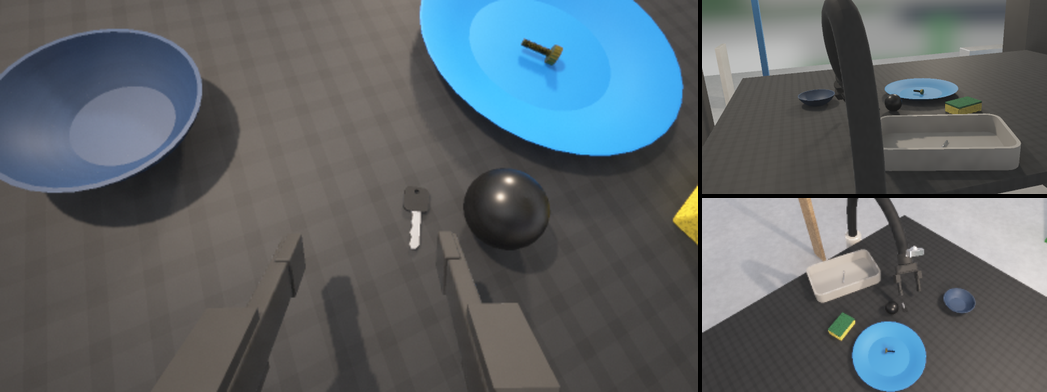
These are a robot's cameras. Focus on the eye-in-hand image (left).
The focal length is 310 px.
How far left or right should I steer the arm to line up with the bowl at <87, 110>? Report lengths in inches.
Probably 8.5 inches left.
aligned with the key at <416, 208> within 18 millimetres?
no
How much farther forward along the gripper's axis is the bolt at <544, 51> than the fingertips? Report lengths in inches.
Looks like 7.0 inches.
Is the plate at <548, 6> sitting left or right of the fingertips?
Right, judging by the image.
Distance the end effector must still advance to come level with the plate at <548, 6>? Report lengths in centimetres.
Approx. 25.0 centimetres.
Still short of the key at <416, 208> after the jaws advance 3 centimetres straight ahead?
yes
